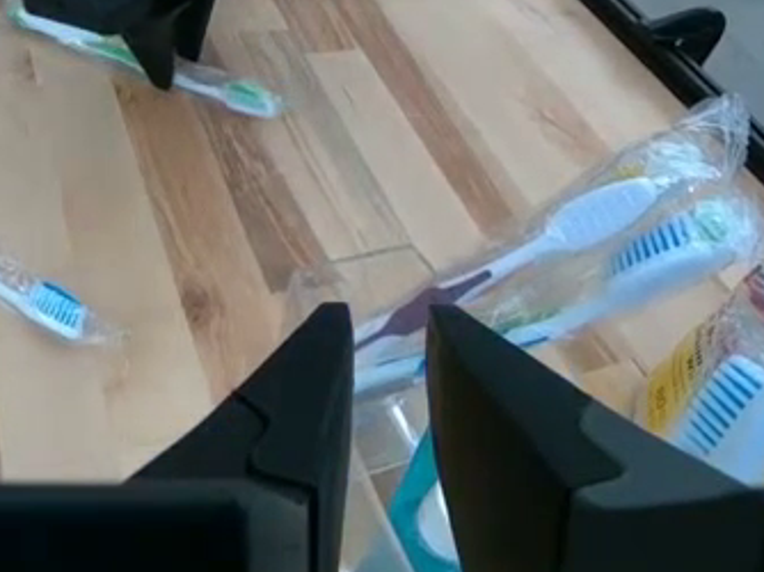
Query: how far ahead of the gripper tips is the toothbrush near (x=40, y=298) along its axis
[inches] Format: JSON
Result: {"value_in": 8}
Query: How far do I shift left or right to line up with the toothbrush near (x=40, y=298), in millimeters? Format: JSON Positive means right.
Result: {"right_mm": -134}
